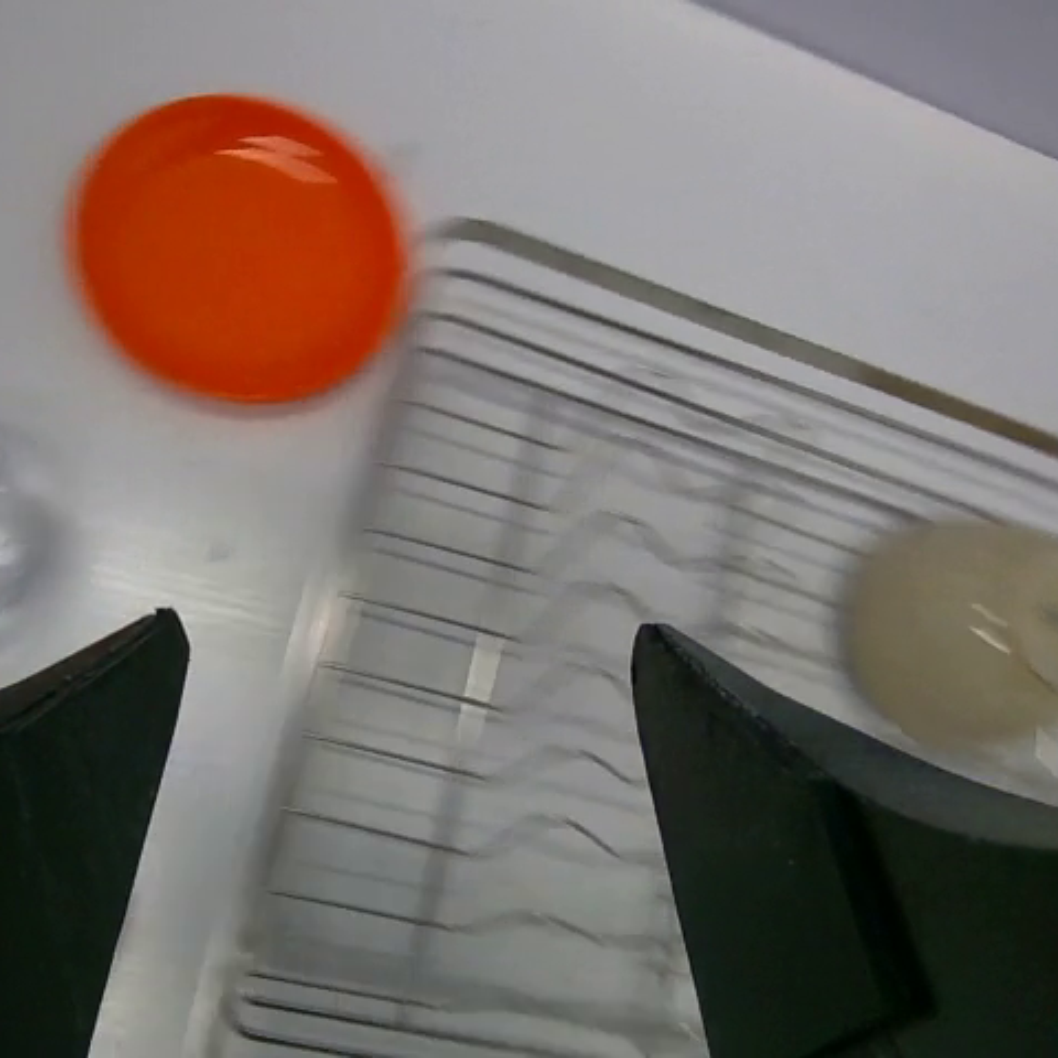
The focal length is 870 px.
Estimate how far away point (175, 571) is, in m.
0.371
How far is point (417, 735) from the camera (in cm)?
38.2
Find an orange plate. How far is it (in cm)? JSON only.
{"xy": [234, 232], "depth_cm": 40.0}
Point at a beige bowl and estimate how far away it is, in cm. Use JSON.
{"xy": [984, 633], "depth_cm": 36.9}
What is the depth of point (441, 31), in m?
0.458
